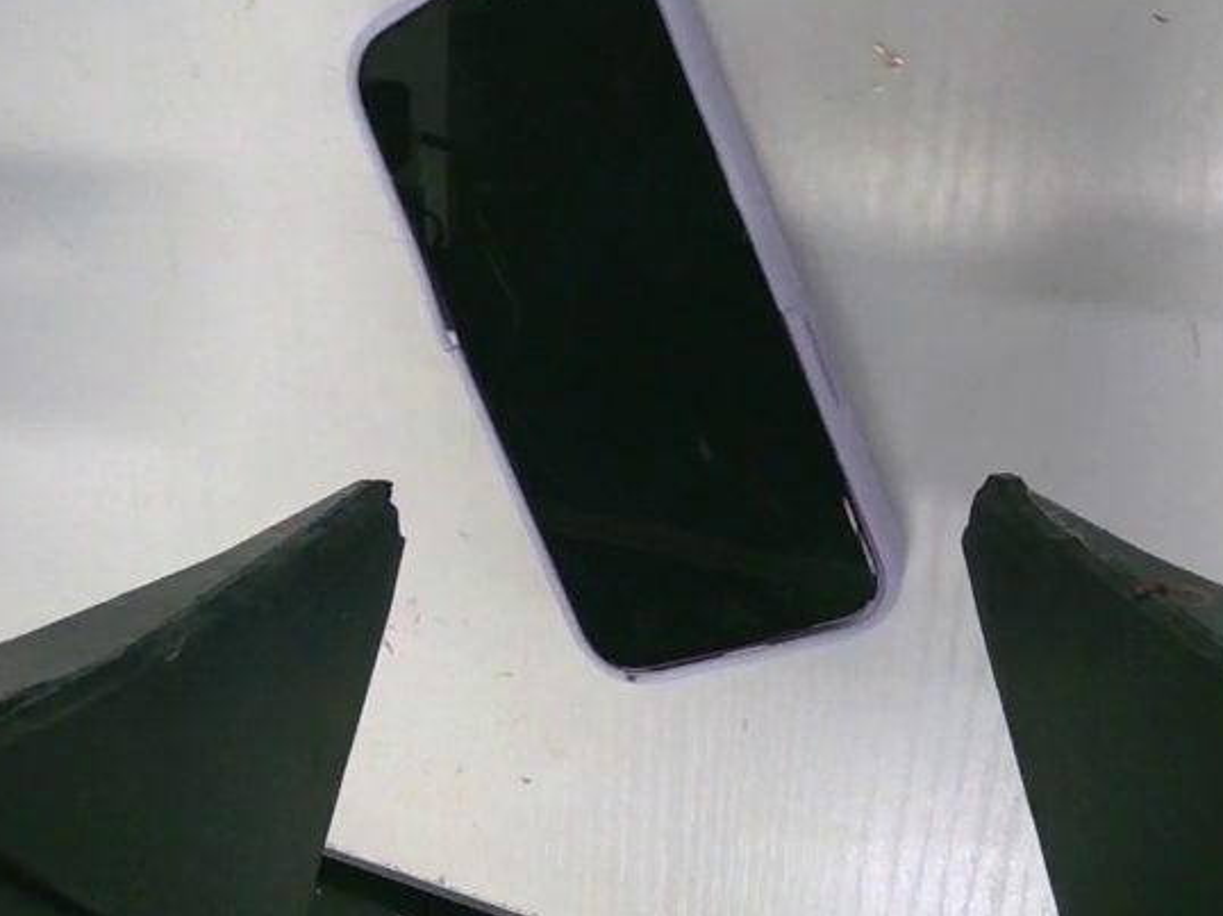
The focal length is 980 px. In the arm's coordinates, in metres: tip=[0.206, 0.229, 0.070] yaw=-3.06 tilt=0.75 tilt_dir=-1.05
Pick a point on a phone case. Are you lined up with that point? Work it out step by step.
Phone case: at (874, 521)
Spot straight below the gripper: (775, 425)
Gap right in the picture ≈ 0.020 m
Gap up in the picture ≈ -0.019 m
Picture right, in the arm's axes = (cos(yaw), sin(yaw)) = (cos(-3.06), sin(-3.06)) = (-0.997, -0.082)
Picture up, in the arm's axes = (-sin(yaw), cos(yaw)) = (0.082, -0.997)
Move = gap right · picture right + gap up · picture up = 0.020 · (-0.997, -0.082) + (-0.019) · (0.082, -0.997) = (-0.021, 0.017) m
Goal = tip + move = (0.206, 0.229) + (-0.021, 0.017) = (0.185, 0.246) m
Distance to move = √((-0.021)² + 0.017²) = 0.027 m
Lined up (within 0.02 m)? 0.027 ≥ 0.02, so no
